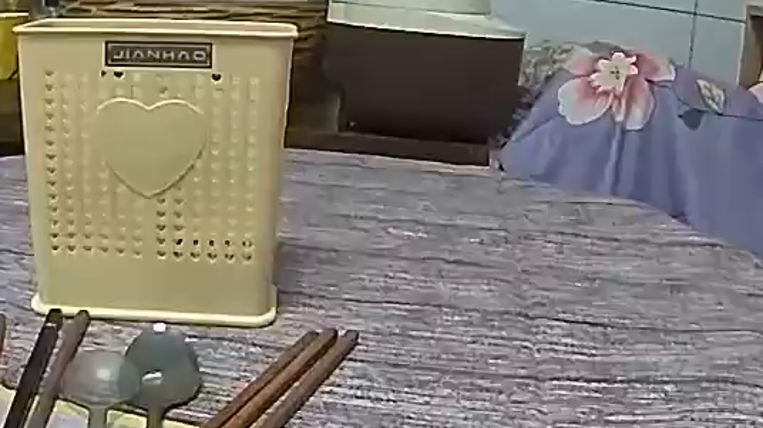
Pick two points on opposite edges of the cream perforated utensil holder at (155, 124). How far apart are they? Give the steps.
True size ≈ 13.0 cm
Edge pixels: (27, 166), (281, 174)
Size in the image = √((281 − 27)² + (174 − 166)²) = 254 px
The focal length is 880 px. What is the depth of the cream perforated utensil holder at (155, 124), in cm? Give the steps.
Distance from the camera = focal length × true size / size in the image = 880 × 13.0 / 254 = 45.0 cm
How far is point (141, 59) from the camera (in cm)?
41.8
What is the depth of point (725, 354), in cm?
42.0
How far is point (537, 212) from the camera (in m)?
0.677
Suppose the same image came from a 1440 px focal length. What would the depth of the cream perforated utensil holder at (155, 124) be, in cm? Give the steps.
Distance from the camera = focal length × true size / size in the image = 1440 × 13.0 / 254 = 73.7 cm
